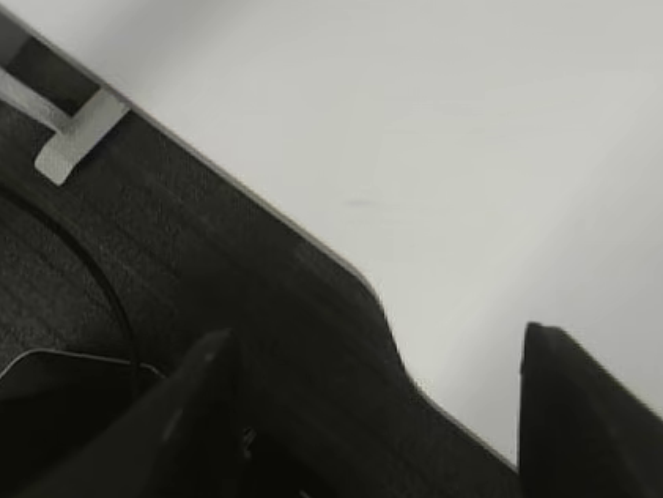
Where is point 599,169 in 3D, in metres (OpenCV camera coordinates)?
(0.119, -0.035, 0.335)

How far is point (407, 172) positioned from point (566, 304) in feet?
0.298

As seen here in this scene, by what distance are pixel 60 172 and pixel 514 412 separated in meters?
1.122

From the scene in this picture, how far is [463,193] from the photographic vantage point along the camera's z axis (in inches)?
13.36

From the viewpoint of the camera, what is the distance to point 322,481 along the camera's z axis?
3.661 ft

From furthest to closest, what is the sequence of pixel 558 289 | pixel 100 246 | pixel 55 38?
pixel 100 246 → pixel 55 38 → pixel 558 289

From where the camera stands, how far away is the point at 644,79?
34.6 centimetres

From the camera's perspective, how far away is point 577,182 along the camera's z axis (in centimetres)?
33.4

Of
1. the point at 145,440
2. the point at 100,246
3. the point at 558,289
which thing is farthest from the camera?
the point at 100,246

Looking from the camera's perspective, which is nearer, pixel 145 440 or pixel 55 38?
pixel 145 440

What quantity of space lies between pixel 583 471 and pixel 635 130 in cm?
28.1

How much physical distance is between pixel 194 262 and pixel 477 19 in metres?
0.935

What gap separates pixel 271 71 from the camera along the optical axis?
0.373 metres

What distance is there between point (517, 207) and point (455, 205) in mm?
27

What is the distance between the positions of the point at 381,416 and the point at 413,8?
84.7cm

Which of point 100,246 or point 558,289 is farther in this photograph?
point 100,246

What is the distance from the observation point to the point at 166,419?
93 millimetres

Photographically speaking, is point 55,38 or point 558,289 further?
point 55,38

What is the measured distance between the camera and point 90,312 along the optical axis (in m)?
1.230

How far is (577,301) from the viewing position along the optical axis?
1.039ft

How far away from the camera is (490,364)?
31.3 centimetres

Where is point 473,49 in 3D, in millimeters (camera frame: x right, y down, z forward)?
(68, -95, 363)

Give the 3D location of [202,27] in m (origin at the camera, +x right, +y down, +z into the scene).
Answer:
(-0.064, -0.110, 0.386)
